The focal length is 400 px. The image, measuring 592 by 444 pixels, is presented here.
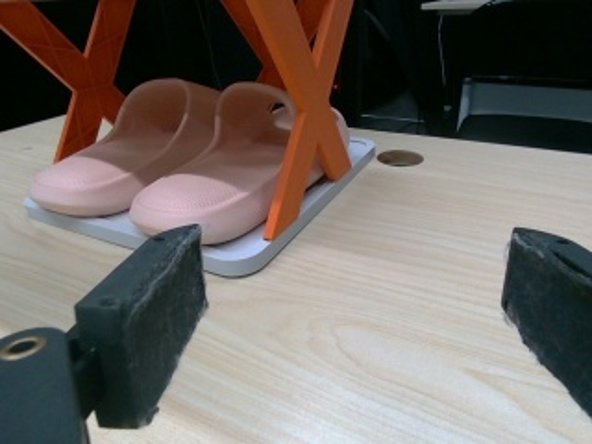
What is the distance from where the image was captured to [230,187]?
0.902 ft

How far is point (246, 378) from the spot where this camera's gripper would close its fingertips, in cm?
11.1

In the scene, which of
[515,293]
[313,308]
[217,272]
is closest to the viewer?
[515,293]

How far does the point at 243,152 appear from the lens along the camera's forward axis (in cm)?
34.0

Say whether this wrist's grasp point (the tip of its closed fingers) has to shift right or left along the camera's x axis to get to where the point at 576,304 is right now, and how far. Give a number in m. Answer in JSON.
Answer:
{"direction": "right", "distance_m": 0.036}

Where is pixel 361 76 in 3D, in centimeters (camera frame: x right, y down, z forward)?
(28.2, -61.8, 169.6)

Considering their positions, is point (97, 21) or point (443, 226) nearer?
point (443, 226)

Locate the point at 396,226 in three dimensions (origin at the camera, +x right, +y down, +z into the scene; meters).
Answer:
(0.077, 0.004, 0.303)

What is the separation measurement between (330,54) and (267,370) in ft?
0.710

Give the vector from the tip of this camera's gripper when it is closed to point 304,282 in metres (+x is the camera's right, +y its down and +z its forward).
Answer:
(-0.009, 0.031, 0.140)

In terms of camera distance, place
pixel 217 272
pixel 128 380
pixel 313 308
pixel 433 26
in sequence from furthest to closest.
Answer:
pixel 433 26
pixel 217 272
pixel 313 308
pixel 128 380

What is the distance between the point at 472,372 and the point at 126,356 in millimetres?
169

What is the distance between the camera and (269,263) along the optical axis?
272 mm

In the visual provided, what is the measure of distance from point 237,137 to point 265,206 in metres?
0.100

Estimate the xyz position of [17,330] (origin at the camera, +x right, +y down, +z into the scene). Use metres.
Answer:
(-0.154, 0.060, 0.230)

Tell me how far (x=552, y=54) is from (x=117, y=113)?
2.688ft

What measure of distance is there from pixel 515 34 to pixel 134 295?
933mm

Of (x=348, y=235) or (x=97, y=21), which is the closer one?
(x=348, y=235)

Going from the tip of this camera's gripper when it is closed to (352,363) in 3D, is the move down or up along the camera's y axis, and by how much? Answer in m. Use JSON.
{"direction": "down", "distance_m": 0.062}

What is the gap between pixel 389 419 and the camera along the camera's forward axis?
0.168m

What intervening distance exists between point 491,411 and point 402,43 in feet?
7.111

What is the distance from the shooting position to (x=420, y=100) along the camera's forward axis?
2.171m

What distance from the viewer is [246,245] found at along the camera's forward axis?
26.9 centimetres

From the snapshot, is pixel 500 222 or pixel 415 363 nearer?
pixel 415 363

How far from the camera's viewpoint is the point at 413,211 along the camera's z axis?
32.0 centimetres

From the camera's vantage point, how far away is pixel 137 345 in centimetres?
6.8

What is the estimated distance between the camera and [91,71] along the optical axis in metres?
0.381
